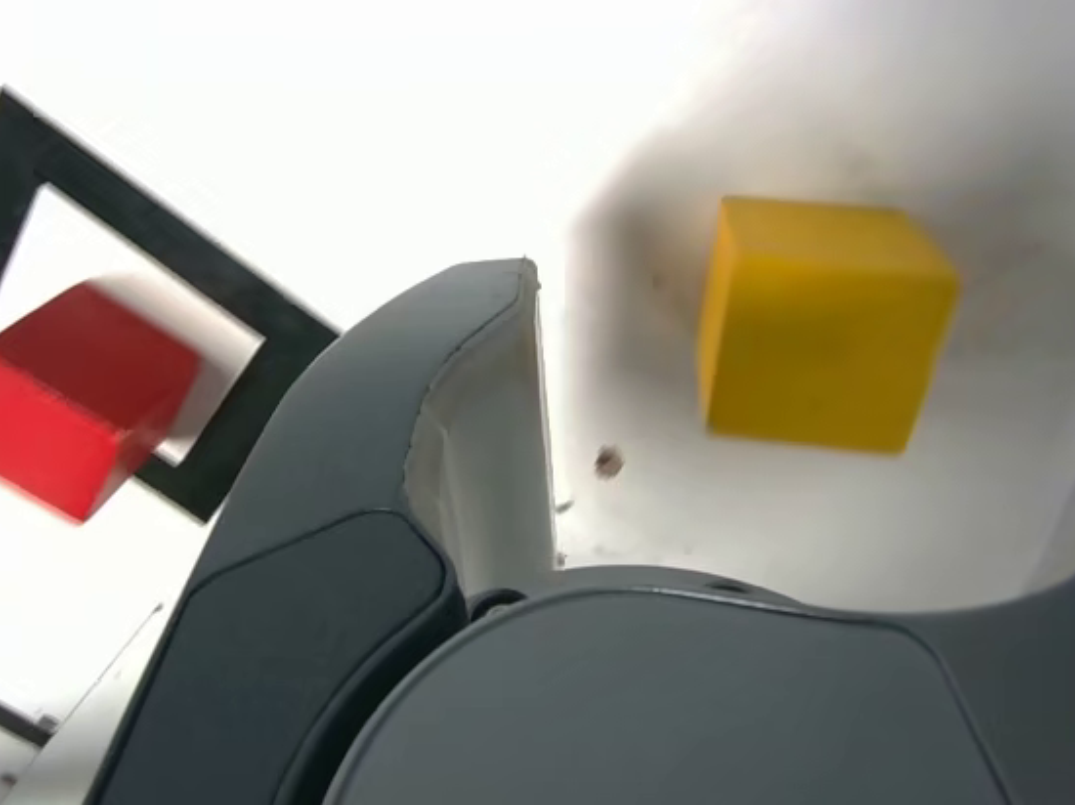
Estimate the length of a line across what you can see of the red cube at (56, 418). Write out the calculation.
Real span ≈ 5.4 cm
Opposite edges: (17, 487), (122, 306)
Span in pixels = √((122 - 17)² + (487 - 306)²) = 209 px
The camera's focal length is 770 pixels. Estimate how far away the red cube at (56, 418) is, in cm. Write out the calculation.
Distance from the camera = focal length · real span / span in pixels = 770 · 5.4 / 209 = 19.9 cm
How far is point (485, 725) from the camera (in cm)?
5.5
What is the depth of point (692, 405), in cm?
20.0
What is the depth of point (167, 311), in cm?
21.4
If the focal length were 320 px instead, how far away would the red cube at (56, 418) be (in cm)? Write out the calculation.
Distance from the camera = focal length · real span / span in pixels = 320 · 5.4 / 209 = 8.3 cm
